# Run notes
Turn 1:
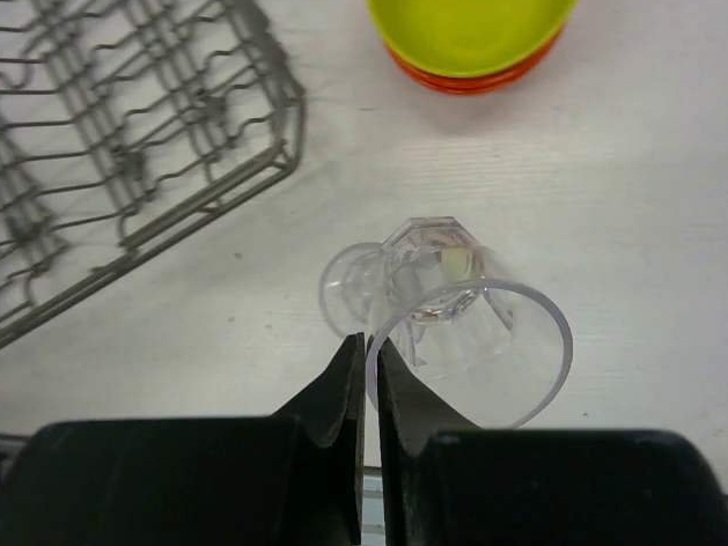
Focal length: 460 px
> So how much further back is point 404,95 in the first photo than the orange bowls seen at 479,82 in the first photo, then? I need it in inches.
roughly 2.9 in
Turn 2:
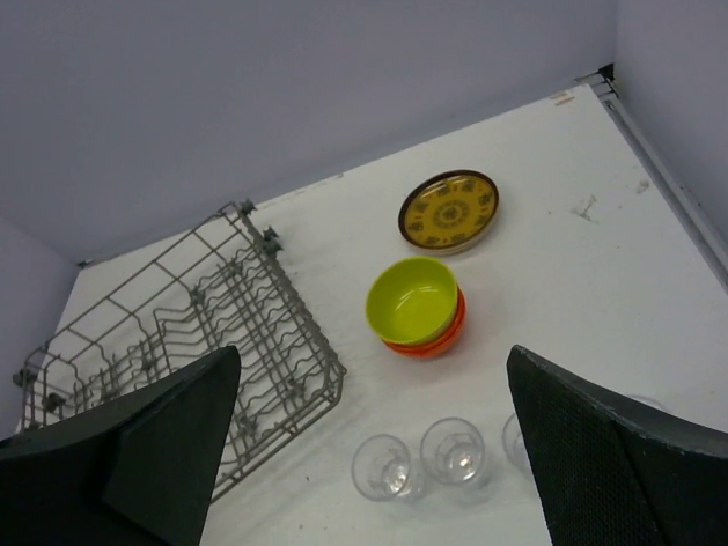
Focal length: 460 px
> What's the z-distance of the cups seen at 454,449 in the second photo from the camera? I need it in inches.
roughly 19.5 in
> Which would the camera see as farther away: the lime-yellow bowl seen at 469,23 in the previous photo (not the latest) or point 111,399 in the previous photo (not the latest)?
point 111,399 in the previous photo (not the latest)
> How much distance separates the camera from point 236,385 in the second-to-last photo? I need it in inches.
roughly 14.6 in
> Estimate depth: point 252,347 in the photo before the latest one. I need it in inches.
roughly 14.4 in
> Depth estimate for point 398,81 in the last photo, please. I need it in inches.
roughly 29.1 in
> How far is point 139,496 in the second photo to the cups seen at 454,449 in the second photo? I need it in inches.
roughly 18.0 in
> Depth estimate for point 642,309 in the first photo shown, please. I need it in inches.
roughly 12.0 in
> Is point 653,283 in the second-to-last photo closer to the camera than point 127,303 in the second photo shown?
yep
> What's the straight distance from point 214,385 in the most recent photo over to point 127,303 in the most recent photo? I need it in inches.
roughly 34.0 in
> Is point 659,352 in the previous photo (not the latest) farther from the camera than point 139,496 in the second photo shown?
yep
